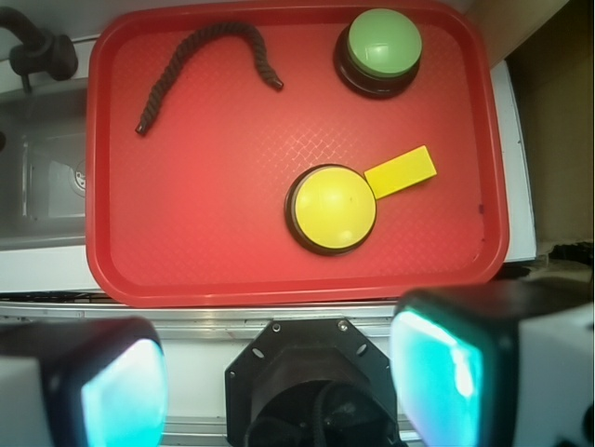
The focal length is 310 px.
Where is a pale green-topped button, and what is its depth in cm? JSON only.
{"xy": [381, 48], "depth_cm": 28.4}
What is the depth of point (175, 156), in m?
0.314
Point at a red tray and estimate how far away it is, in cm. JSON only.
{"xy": [233, 234], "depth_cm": 30.8}
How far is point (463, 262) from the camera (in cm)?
30.3
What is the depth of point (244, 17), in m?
0.317
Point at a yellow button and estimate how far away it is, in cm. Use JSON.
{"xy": [334, 208], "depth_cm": 28.4}
